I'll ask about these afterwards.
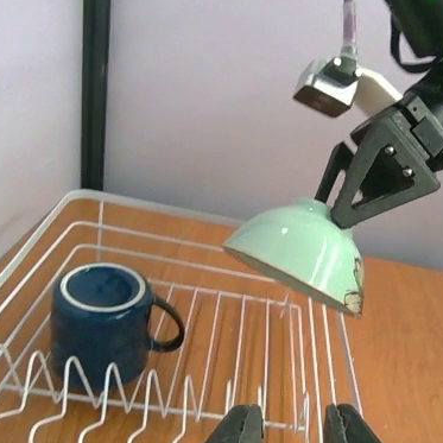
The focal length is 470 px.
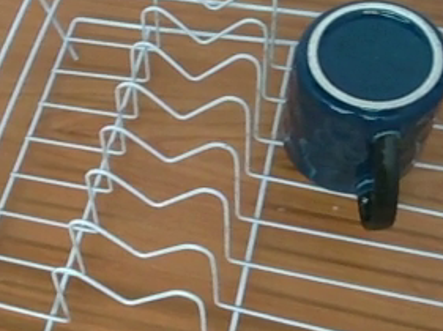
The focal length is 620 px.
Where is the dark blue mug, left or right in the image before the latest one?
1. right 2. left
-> 2.
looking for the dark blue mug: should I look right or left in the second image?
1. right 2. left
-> 1.
